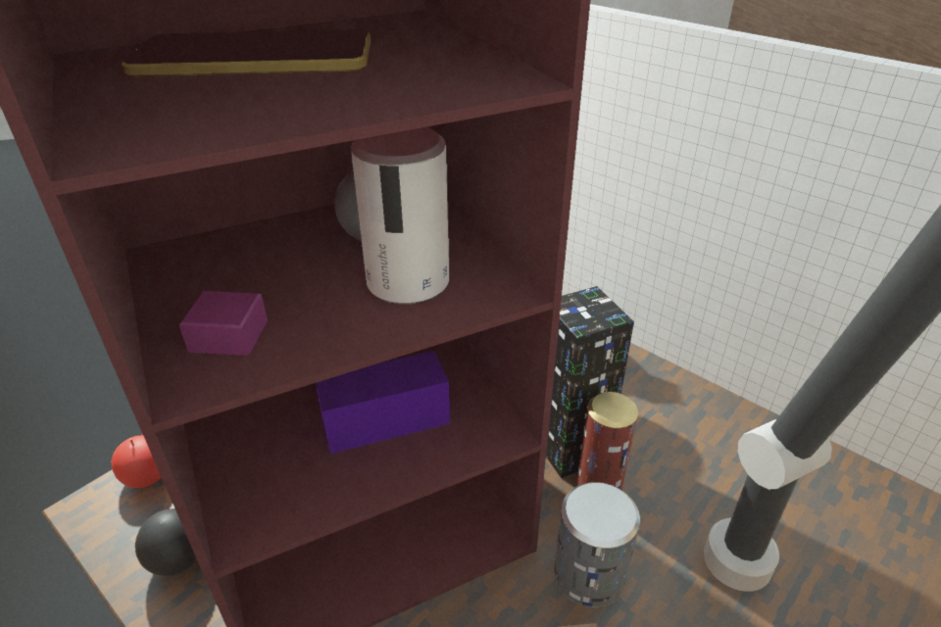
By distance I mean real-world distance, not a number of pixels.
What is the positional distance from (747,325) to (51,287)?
2566 mm

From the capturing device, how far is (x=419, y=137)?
46.7 centimetres

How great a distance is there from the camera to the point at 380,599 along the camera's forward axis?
0.673 meters

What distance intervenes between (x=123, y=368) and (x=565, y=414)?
47.9 cm

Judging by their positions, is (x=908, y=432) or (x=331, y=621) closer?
(x=331, y=621)

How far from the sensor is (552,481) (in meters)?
0.799

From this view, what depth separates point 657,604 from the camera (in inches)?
26.56

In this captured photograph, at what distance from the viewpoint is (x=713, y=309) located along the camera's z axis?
88.0 centimetres

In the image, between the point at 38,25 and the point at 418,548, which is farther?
the point at 418,548

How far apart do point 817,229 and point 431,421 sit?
18.79 inches

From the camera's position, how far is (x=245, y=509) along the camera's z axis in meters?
0.562

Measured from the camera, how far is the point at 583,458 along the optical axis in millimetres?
750

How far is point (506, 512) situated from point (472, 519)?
1.53 inches

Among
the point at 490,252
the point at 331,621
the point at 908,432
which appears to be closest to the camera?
the point at 490,252

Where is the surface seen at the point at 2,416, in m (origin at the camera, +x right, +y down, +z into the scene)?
(-1.395, 0.308, 1.989)

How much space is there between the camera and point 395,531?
736 millimetres

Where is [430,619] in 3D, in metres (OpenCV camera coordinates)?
(-0.039, 0.304, 0.663)
